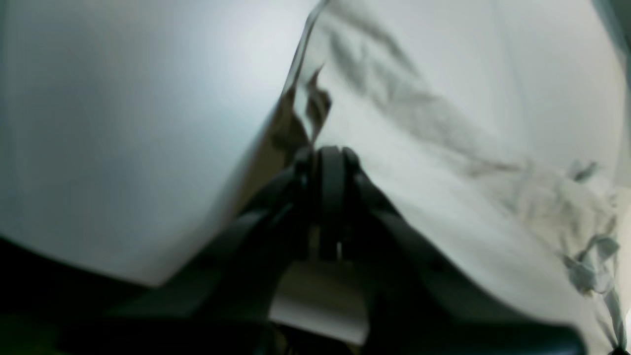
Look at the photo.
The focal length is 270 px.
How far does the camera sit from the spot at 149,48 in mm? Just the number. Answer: 179
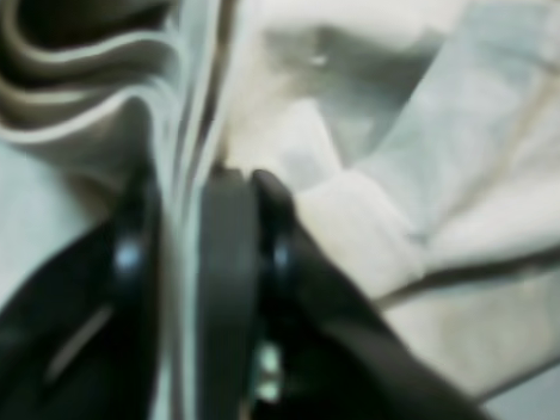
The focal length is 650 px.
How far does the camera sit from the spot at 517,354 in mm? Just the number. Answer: 227
